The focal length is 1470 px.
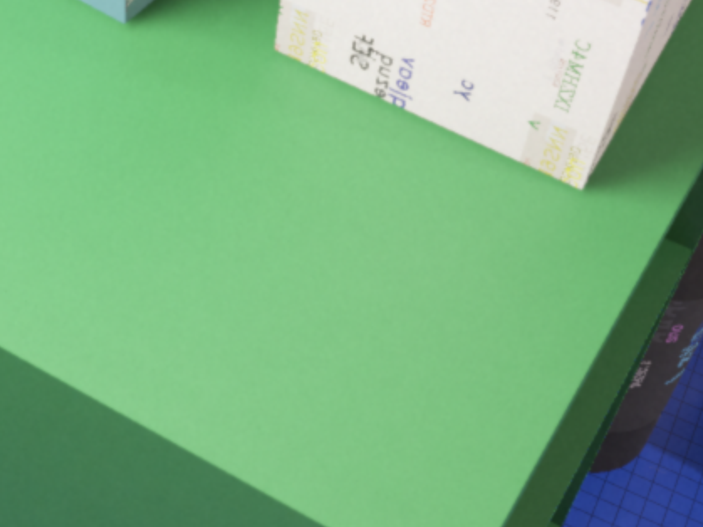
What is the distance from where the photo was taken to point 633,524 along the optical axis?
76.6 cm

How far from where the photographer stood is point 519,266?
26.9cm

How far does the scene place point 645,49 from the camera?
0.28 meters

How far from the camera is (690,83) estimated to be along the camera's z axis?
307 mm

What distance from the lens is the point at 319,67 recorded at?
29.3 cm

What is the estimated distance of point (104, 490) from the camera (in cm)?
25.9

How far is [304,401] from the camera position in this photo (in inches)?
9.61

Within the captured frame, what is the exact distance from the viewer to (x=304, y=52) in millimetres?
292
